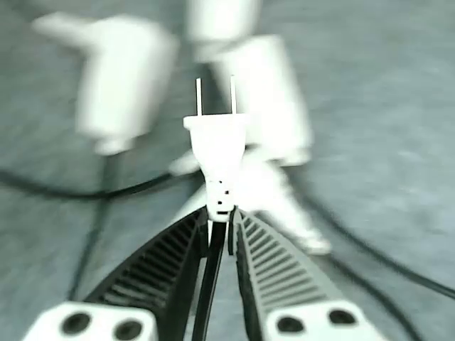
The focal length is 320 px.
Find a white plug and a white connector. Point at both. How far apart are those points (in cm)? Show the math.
White plug: at (131, 52), depth ≈ 13.0 cm
White connector: at (218, 135), depth ≈ 11.4 cm
Gap in the image plane ≈ 5.0 cm
Depth gap = 13.0 - 11.4 = 1.6 cm
Straight-line distance = sqrt(gap in the image plane^2 + depth gap^2) = sqrt(5.0^2 + 1.6^2) = 5.2 cm
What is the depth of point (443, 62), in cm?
14.1
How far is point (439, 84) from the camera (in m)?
0.143
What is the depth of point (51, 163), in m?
0.174
